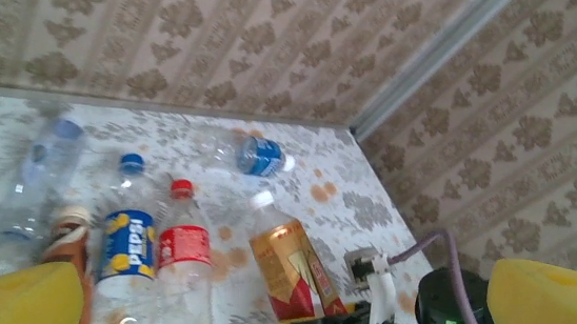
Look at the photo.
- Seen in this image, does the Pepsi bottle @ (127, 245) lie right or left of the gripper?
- Left
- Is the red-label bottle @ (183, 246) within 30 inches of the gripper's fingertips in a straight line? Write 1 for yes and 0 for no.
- 1
